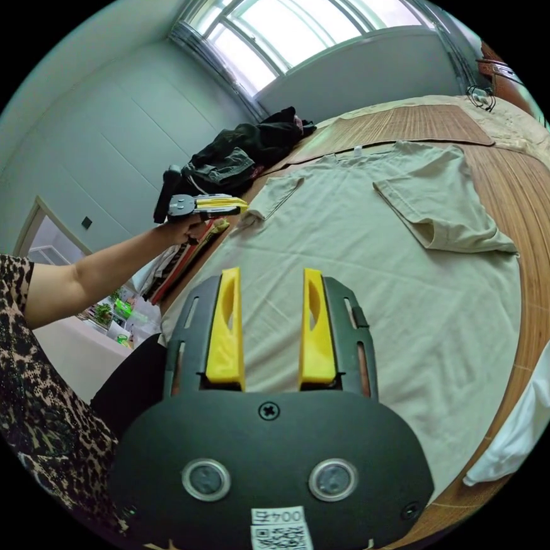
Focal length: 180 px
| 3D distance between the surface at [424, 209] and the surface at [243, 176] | 32.3 inches. |
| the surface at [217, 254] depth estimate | 20.5 inches. |
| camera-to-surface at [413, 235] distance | 7.6 inches. |
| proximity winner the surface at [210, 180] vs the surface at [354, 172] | The surface at [354, 172]. |
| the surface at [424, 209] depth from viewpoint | 7.8 inches. |
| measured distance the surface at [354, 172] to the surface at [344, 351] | 17.4 inches. |
